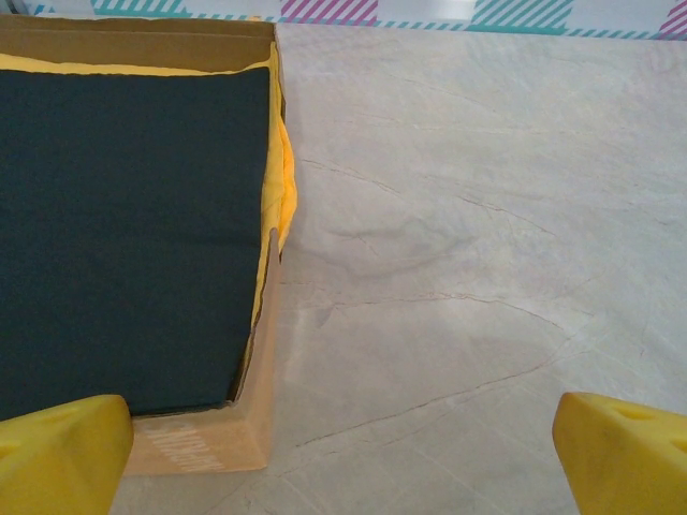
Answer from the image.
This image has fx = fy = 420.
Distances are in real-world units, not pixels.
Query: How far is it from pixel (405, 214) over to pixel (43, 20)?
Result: ~21.2 cm
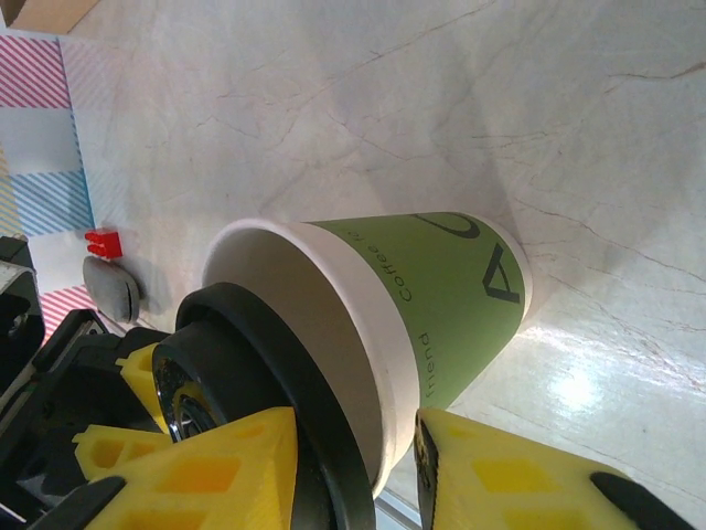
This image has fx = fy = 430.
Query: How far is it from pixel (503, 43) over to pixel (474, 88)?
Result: ~1.9 cm
